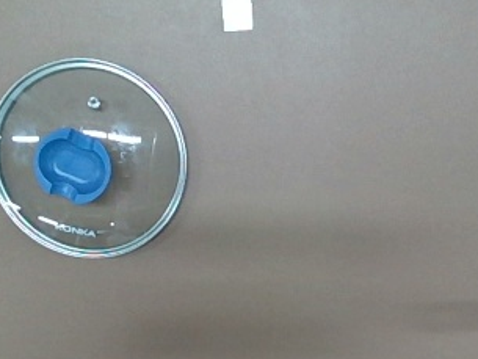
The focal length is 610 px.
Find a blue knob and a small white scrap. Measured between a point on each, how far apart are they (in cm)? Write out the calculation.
Blue knob: at (71, 160), depth ≈ 48.2 cm
Small white scrap: at (239, 8), depth ≈ 49.9 cm
Difference across the image ≈ 18.5 cm
Depth difference = 49.9 − 48.2 = 1.7 cm
Total distance = √(difference across the image² + depth difference²) = √(18.5² + 1.7²) = 18.6 cm
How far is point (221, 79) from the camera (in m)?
0.513
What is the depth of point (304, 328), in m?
0.574
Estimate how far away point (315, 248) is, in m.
0.554
